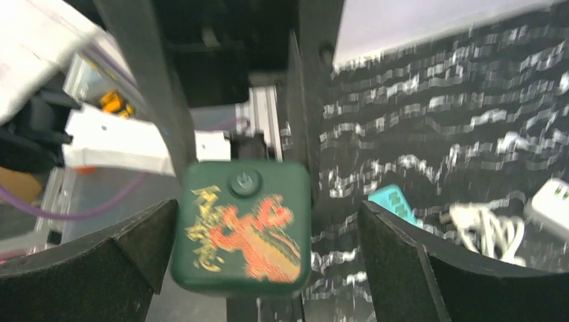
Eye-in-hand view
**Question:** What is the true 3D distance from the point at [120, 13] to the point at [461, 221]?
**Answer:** Around 44.1 centimetres.

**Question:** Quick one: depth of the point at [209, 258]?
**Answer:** Around 12.5 centimetres.

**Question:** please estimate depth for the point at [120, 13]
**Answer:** Around 13.0 centimetres.

